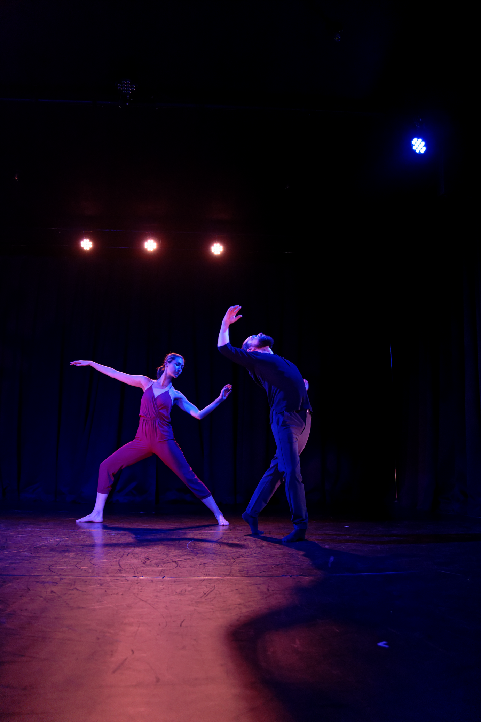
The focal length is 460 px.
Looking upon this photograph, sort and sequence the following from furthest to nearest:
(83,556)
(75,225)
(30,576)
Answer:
1. (75,225)
2. (83,556)
3. (30,576)

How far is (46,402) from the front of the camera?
687 centimetres

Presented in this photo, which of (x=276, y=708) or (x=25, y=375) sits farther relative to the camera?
(x=25, y=375)

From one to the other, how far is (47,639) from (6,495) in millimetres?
5714

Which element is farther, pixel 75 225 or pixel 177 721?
pixel 75 225

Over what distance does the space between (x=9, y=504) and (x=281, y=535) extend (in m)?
3.88

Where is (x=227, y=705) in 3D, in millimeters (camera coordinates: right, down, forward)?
(-37, 940, 1270)

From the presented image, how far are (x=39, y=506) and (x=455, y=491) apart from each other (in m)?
5.17

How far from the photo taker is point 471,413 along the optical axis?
534 centimetres

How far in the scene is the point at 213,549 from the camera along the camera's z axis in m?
3.36

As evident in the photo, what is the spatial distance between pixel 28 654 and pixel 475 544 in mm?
3241

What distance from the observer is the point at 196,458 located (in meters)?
6.77

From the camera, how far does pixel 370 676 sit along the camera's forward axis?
141cm

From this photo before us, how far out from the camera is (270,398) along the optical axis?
4000 millimetres

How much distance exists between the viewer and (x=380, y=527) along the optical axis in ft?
14.6

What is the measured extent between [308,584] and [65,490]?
513 centimetres

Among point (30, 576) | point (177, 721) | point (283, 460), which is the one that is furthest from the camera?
point (283, 460)

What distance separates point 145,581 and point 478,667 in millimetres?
1631

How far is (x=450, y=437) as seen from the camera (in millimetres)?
5863

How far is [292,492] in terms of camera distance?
11.8 feet

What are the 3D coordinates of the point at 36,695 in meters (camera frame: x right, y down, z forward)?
(-0.57, 0.94, 1.30)

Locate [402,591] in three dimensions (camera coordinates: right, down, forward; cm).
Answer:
(81, 115, 232)
